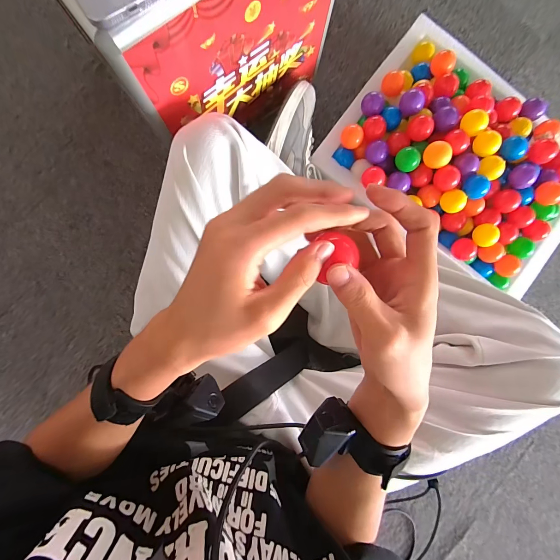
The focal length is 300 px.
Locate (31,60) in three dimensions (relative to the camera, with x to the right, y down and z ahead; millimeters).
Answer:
(-448, -396, 538)

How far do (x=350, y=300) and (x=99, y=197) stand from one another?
1.744 ft

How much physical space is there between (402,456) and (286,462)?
147 mm

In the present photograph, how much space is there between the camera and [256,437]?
0.35 m

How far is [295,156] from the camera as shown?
48.4 centimetres

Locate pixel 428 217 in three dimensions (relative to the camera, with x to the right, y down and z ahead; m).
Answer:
(0.095, -0.040, 0.191)

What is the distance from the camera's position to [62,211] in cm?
53.2

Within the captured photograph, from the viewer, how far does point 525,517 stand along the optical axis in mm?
589

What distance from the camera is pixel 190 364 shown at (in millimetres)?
198

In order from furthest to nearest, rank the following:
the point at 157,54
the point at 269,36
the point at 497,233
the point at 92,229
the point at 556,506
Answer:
1. the point at 556,506
2. the point at 92,229
3. the point at 497,233
4. the point at 269,36
5. the point at 157,54

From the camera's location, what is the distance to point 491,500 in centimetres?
58.5

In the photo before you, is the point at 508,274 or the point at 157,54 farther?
the point at 508,274

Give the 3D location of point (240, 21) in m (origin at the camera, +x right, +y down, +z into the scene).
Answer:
(-0.043, -0.284, 0.329)

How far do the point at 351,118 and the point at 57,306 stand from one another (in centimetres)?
60.5

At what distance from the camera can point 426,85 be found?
0.49 metres

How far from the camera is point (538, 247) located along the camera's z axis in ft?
1.74

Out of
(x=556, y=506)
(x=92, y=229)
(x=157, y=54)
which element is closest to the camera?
(x=157, y=54)

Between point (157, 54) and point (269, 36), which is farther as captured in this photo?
point (269, 36)

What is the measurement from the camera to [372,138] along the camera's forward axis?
48.9cm

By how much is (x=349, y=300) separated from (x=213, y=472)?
0.23 metres

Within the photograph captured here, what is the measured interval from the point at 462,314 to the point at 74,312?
622 millimetres

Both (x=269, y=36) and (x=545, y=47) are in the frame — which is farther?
(x=545, y=47)

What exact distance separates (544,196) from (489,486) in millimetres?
551
